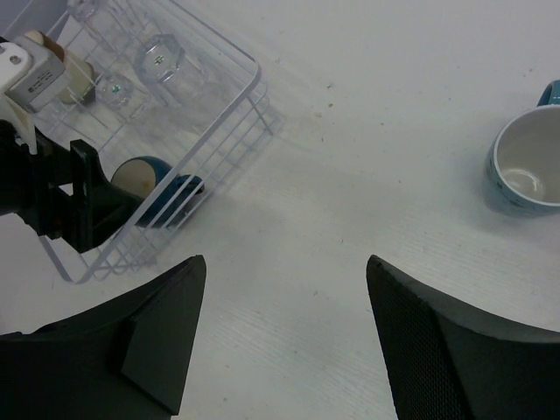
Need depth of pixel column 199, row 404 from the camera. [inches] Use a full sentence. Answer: The depth of pixel column 199, row 404 is 15.5 in.
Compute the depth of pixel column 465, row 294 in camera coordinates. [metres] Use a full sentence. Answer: The camera is separated from pixel column 465, row 294 by 0.338 m.
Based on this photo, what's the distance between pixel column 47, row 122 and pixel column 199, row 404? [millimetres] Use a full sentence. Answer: The distance from pixel column 47, row 122 to pixel column 199, row 404 is 525 mm.
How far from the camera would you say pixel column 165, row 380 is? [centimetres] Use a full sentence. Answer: The z-distance from the camera to pixel column 165, row 380 is 10.1 cm.
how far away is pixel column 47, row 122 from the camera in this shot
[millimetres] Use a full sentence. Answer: Looking through the camera, pixel column 47, row 122 is about 585 mm away.
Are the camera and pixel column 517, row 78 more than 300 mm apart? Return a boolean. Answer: True
